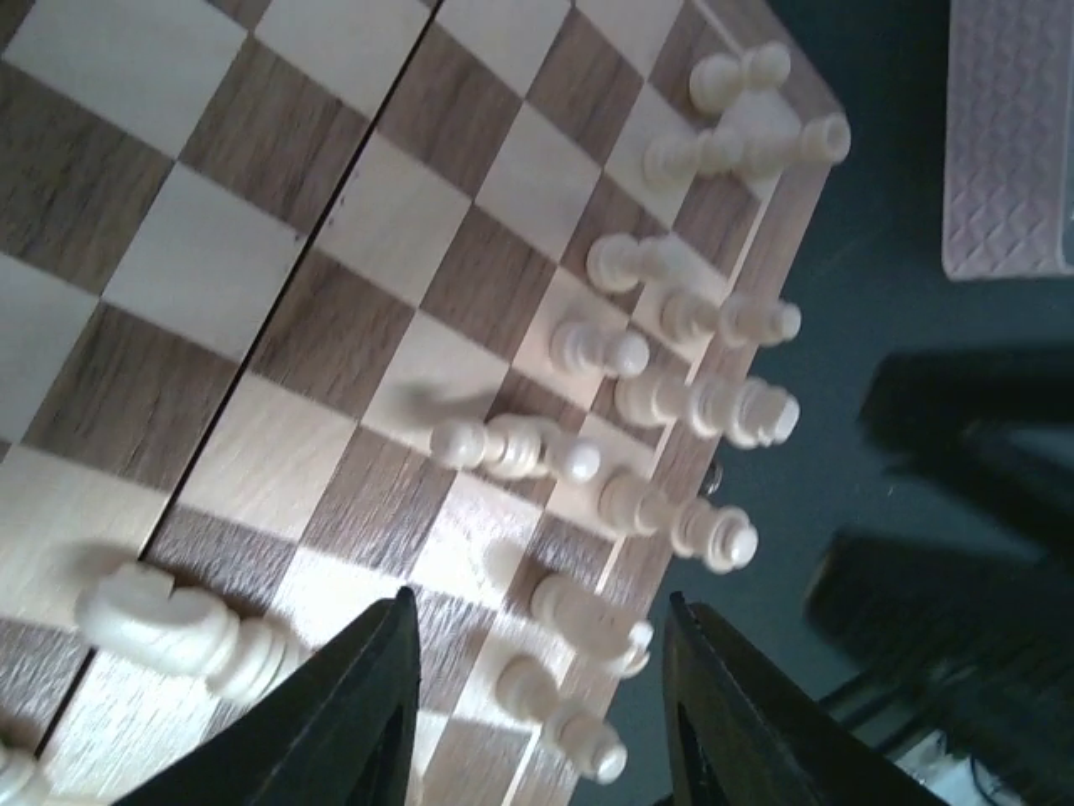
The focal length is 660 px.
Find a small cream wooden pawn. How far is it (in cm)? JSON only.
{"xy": [527, 692], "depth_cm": 17.9}
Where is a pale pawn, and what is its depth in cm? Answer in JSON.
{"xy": [598, 628], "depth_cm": 16.7}
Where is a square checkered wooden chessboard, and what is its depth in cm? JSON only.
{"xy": [247, 314], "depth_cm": 13.9}
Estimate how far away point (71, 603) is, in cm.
12.7
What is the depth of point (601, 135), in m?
0.182
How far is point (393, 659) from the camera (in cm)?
8.1
